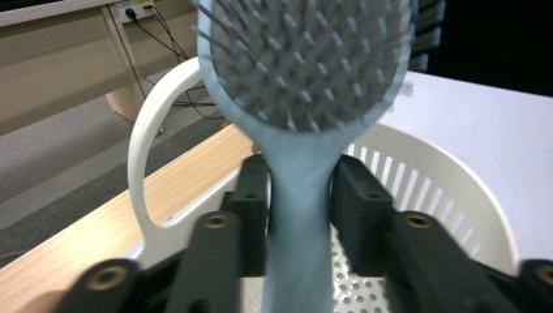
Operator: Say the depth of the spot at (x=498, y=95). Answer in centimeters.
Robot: 37.9
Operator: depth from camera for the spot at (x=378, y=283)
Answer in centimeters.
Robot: 18.9
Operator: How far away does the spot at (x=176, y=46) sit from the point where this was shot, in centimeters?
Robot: 150.9
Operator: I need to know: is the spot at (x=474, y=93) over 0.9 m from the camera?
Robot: No.
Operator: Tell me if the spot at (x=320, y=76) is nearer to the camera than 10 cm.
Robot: Yes.
